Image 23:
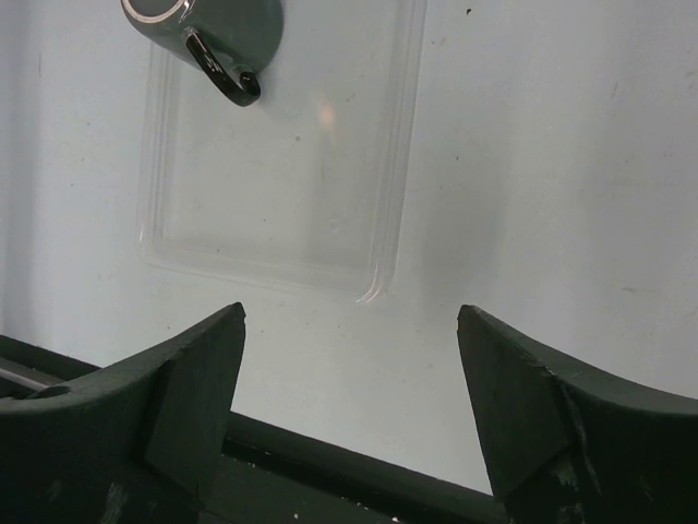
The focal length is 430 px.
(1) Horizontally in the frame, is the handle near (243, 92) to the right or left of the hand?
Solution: Left
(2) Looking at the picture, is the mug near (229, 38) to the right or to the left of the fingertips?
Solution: Left
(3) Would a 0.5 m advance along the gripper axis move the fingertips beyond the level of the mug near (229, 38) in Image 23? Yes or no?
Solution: Yes
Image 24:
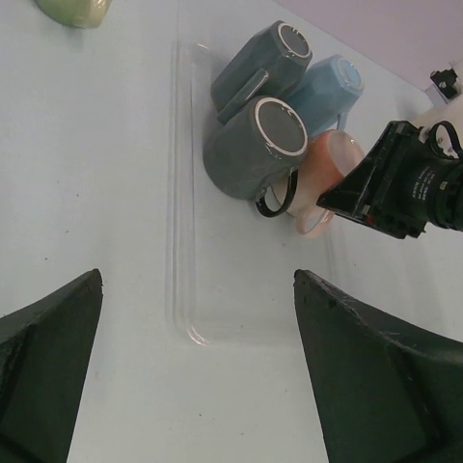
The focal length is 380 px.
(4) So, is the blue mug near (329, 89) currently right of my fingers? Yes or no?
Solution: Yes
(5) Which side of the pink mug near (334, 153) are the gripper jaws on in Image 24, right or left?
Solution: Left
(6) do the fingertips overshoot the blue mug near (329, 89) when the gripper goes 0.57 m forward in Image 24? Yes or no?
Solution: Yes
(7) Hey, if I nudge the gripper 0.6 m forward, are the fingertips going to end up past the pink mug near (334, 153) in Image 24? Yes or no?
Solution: Yes
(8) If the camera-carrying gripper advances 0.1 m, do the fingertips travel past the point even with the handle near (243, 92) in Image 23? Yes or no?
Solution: No
